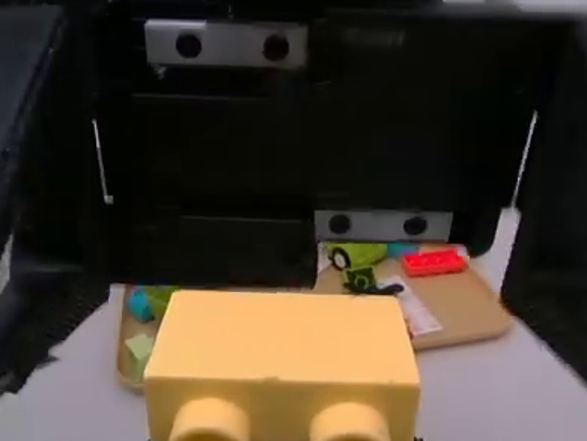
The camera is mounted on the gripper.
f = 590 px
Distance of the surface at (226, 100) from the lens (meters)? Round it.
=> 0.13 meters
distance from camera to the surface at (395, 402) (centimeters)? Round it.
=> 7 centimeters
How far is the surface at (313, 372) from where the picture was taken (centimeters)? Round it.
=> 7 centimeters
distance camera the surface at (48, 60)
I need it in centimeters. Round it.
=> 10 centimeters
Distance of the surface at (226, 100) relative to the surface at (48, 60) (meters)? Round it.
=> 0.04 meters
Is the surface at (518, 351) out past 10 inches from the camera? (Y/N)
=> Y
